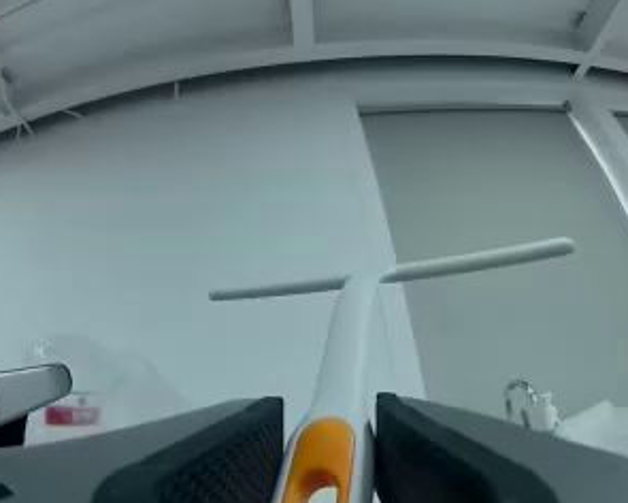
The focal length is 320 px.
From the look of it, the spot at pixel (379,30) is 147 centimeters from the camera.
The range from the camera to the spot at pixel (196,252) is 120 centimeters.
The estimated depth of the spot at pixel (173,156) from the camera is 139 centimeters.
The spot at pixel (597,218) sits 139 centimeters from the camera.
The spot at pixel (337,201) sits 127 centimeters from the camera.
The camera sees the spot at pixel (362,9) at a depth of 141 centimeters.
